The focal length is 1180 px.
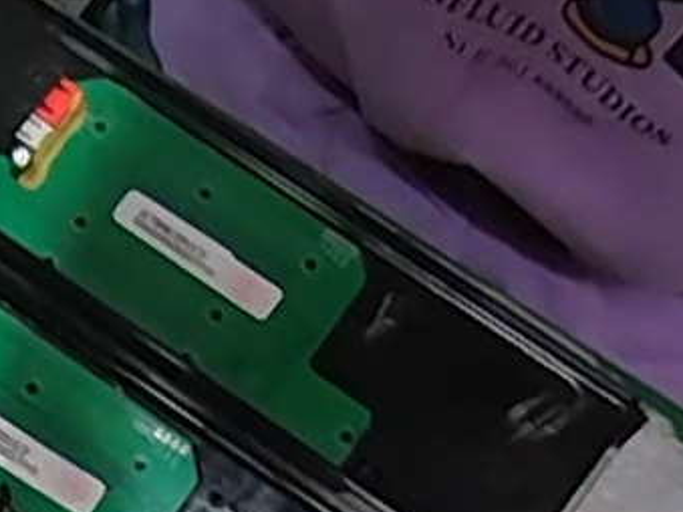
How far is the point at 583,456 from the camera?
0.309 metres

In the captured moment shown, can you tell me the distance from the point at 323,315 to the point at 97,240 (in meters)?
0.062

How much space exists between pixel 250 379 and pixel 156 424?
2.7cm

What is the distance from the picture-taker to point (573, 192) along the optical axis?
1.088 ft

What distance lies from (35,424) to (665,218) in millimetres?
171

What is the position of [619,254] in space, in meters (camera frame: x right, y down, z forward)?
(0.076, 0.001, 0.343)

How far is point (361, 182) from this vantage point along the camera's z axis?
419 millimetres

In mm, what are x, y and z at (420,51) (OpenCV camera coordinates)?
(19, -52, 320)

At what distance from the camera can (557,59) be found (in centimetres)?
30.5

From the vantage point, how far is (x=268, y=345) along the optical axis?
0.303m

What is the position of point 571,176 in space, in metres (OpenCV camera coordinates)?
(0.059, -0.020, 0.328)

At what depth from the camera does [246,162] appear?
33.1 centimetres

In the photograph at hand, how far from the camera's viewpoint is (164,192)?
0.314m

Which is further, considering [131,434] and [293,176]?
[293,176]

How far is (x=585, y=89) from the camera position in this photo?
1.006 feet

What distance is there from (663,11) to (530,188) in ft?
0.233

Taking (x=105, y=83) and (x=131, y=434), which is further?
(x=105, y=83)

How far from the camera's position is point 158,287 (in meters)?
0.305

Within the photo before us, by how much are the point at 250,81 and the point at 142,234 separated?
144mm

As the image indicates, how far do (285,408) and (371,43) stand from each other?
10.3 centimetres
